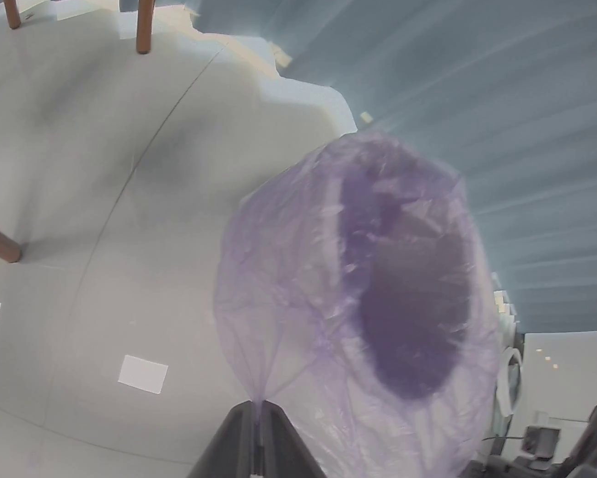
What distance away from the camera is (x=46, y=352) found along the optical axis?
0.16 m

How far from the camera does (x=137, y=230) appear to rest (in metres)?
0.27

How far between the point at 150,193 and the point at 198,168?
86mm

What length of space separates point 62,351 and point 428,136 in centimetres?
82.3

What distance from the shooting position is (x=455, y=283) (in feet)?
0.72

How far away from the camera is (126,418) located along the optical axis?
0.19m

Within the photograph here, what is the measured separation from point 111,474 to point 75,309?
22.7cm

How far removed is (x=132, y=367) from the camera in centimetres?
21.5

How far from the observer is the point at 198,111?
37.2cm

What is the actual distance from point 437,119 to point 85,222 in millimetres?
726

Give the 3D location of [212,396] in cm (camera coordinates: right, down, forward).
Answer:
(-11.1, 21.3, 26.2)

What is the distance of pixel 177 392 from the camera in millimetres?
237

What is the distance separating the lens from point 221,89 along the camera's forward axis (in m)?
0.42

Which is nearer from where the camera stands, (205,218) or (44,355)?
(44,355)

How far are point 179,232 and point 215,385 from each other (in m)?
0.22

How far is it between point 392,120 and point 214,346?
635 mm

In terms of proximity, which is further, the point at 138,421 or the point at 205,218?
the point at 205,218

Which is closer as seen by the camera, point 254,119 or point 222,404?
point 222,404

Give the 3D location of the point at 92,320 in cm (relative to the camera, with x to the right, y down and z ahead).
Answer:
(-24.4, 9.0, 20.4)

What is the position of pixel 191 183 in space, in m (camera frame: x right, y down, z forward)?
(-0.157, -0.088, 0.334)

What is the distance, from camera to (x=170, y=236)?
0.30 metres
